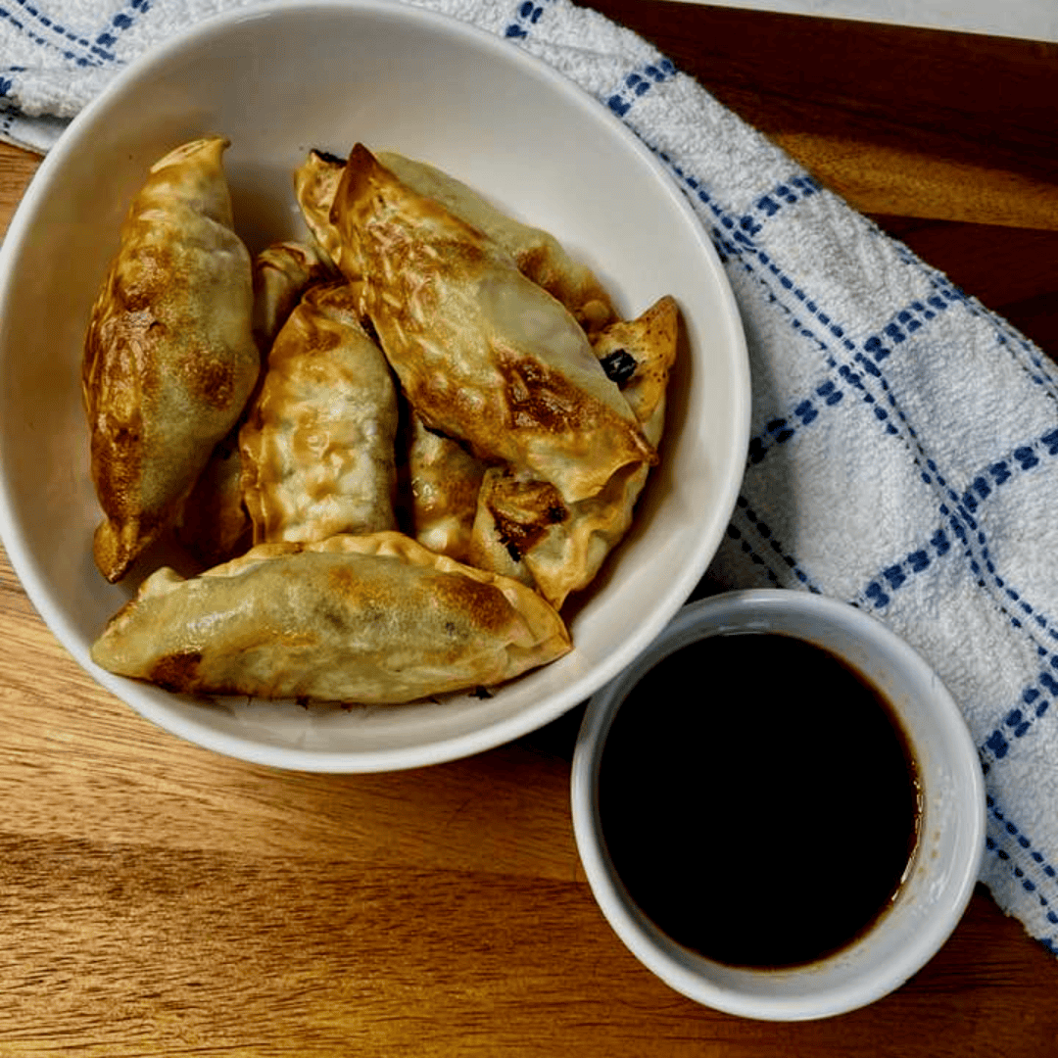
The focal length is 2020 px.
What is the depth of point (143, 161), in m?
0.376
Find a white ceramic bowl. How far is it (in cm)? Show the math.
Position in the image: (937, 825)
Edge pixels: (788, 591), (829, 1016)
Span in the image = √((829 - 788)² + (1016 - 591)²) = 427 px
Real span ≈ 8.1 cm
Depth = focal length × real span / span in the image = 2020 × 8.1 / 427 = 38.3 cm
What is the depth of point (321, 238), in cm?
37.8
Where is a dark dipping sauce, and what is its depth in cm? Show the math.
Position in the image: (757, 801)
Edge pixels: (695, 643), (821, 956)
Span in the image = √((821 - 695)² + (956 - 643)²) = 337 px
Real span ≈ 6.7 cm
Depth = focal length × real span / span in the image = 2020 × 6.7 / 337 = 40.2 cm
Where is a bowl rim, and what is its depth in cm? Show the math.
Position in the image: (652, 937)
Edge pixels: (688, 604), (849, 1010)
Span in the image = √((849 - 688)² + (1010 - 604)²) = 437 px
Real span ≈ 8.2 cm
Depth = focal length × real span / span in the image = 2020 × 8.2 / 437 = 37.9 cm
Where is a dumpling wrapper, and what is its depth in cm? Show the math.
Position in the image: (333, 625)
Edge pixels: (96, 643), (557, 621)
Span in the image = √((557 - 96)² + (643 - 621)²) = 462 px
Real span ≈ 8.1 cm
Depth = focal length × real span / span in the image = 2020 × 8.1 / 462 = 35.4 cm
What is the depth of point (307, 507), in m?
0.368
